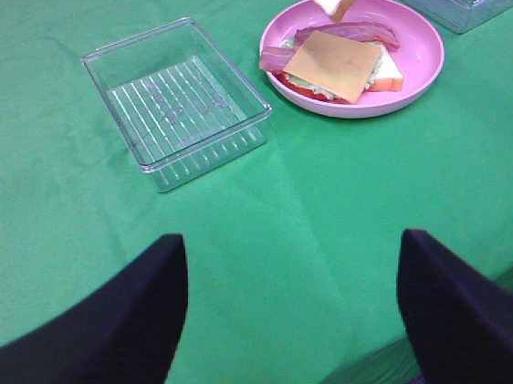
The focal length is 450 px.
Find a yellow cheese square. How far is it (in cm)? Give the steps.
Location: (338, 64)
Edges: (301, 44), (369, 77)
Size in pixels = √((369 - 301)² + (77 - 44)²) = 76 px
Real size ≈ 8.4 cm
Depth = focal length · real size / size in pixels = 450 · 8.4 / 76 = 49.7 cm
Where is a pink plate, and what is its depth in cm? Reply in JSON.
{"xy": [418, 57], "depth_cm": 53.8}
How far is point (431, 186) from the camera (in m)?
0.43
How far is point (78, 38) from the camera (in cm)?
59.7
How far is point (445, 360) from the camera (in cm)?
9.2
